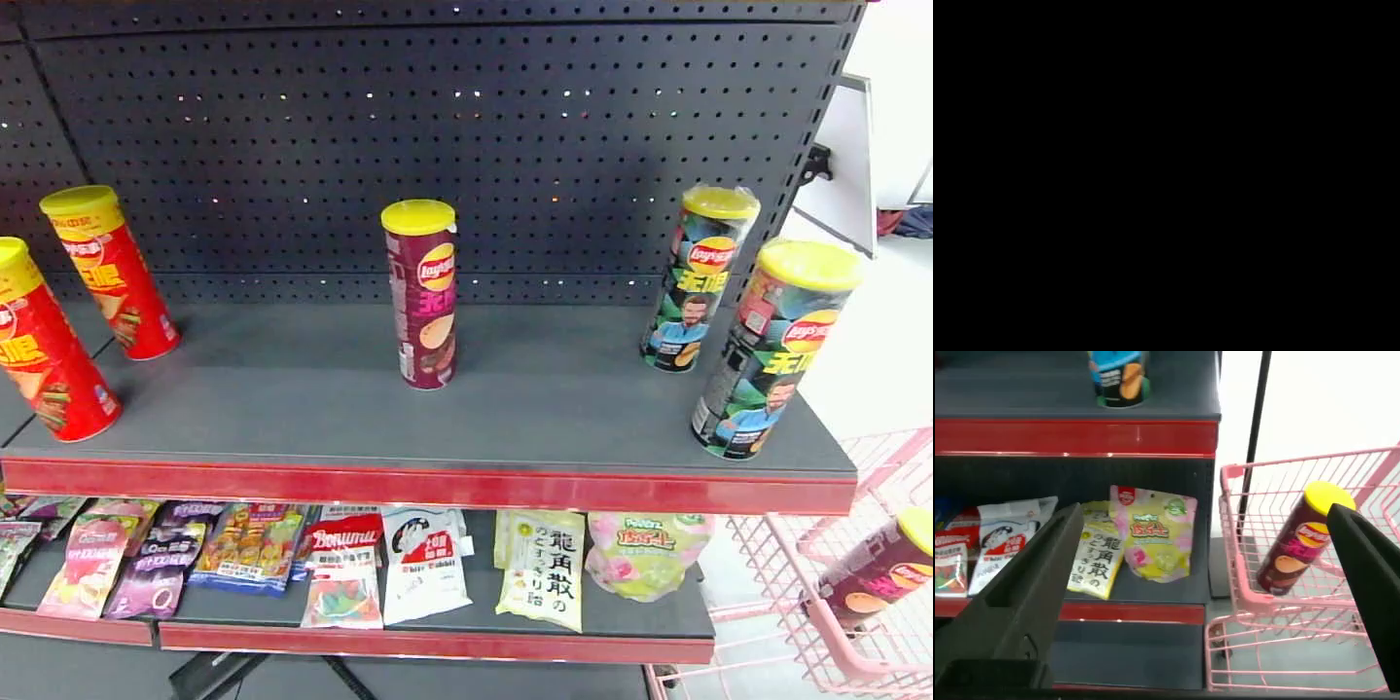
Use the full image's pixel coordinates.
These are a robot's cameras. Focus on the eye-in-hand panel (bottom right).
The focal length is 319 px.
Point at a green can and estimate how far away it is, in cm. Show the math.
Position in the image: (1120, 375)
Endpoints: (1093, 379), (1147, 379)
Apparent size = 1147 - 1093 = 54 px
Physical size ≈ 5.7 cm
Distance = focal length · physical size / apparent size = 319 · 5.7 / 54 = 33.7 cm
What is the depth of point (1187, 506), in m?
0.579
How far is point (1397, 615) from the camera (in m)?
0.079
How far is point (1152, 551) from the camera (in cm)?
64.0
